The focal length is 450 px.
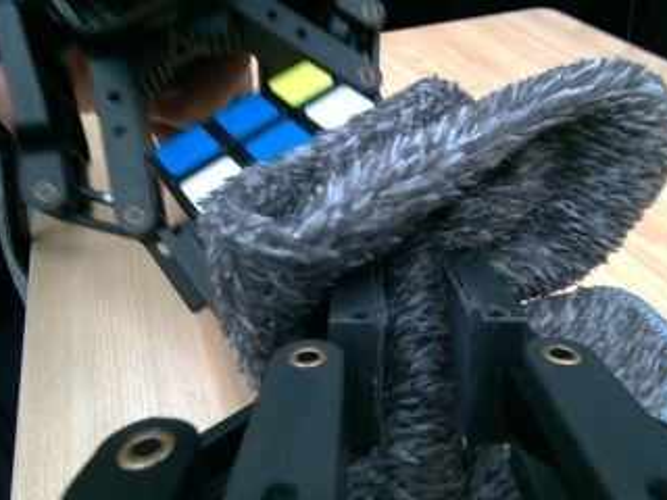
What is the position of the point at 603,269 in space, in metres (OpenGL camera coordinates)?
(0.159, -0.012, -0.255)

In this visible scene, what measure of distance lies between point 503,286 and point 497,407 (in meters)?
0.022

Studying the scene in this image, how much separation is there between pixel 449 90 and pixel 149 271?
0.718 feet

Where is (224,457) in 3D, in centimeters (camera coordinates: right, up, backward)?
(-1.5, -2.9, -6.5)

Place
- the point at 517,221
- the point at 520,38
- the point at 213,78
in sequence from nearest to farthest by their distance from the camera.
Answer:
the point at 517,221 < the point at 213,78 < the point at 520,38

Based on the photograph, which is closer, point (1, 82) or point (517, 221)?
point (517, 221)

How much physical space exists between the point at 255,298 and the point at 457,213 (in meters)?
0.047

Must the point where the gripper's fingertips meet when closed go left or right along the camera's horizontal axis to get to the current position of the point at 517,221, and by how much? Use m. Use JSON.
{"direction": "right", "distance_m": 0.028}

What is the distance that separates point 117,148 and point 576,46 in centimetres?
52.1

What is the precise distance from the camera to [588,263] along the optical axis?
0.112 m

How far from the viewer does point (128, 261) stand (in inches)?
10.80

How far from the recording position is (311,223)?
0.082 m

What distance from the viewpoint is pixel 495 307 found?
7.6cm

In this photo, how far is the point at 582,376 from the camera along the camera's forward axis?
61mm

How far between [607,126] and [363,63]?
7.3 centimetres

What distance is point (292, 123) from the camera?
0.126 meters

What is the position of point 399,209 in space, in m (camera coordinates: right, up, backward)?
(0.012, 0.008, -0.083)

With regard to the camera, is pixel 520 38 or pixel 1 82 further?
pixel 520 38

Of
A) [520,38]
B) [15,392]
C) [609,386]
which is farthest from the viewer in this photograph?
[520,38]

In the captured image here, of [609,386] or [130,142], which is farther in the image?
[130,142]

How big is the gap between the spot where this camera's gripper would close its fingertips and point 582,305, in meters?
0.052

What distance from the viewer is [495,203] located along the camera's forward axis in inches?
3.93

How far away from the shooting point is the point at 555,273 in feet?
0.368

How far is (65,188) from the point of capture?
0.390 feet

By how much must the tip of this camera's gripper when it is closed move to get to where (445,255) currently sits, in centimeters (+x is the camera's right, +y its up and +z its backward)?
(0.7, 0.5, 1.2)

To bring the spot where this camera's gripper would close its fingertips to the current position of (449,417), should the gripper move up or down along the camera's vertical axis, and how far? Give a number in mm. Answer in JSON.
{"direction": "down", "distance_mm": 27}

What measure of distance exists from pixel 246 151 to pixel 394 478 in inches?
3.39
